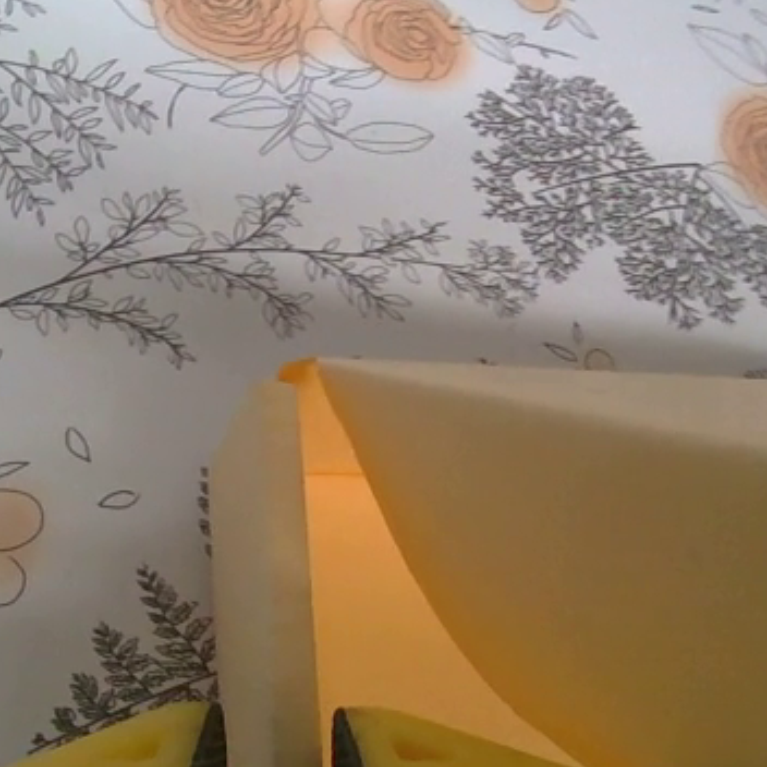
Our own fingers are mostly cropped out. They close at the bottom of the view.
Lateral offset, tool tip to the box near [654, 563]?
1.2 inches to the right.
